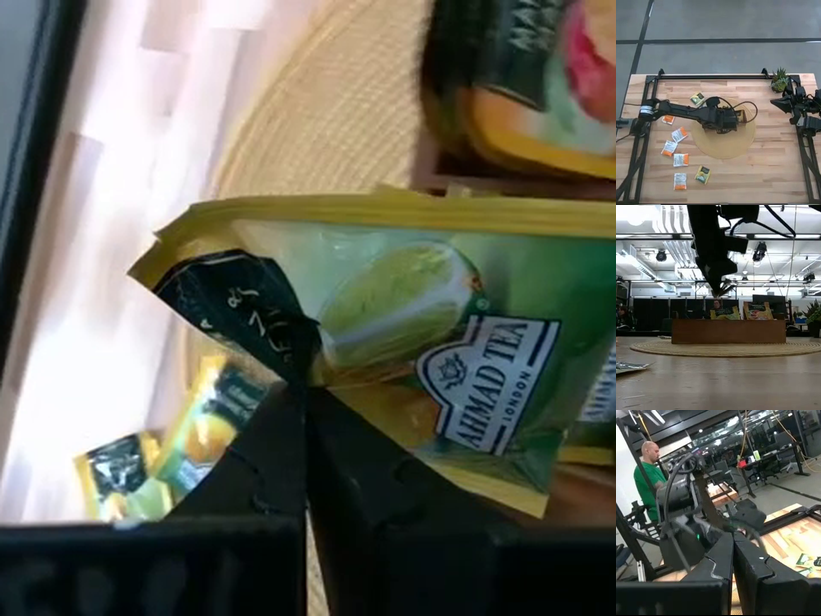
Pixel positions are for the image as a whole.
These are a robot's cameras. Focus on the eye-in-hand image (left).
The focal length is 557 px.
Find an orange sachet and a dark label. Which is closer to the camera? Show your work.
Orange sachet: at (579, 85), depth ≈ 12.6 cm
Dark label: at (279, 350), depth ≈ 10.5 cm
Depths: 10.5 < 12.6
Closer: dark label
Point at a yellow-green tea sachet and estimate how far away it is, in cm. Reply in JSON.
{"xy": [459, 326], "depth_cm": 9.3}
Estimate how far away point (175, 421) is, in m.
0.284
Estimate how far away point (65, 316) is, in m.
0.339
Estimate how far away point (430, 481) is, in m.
0.068
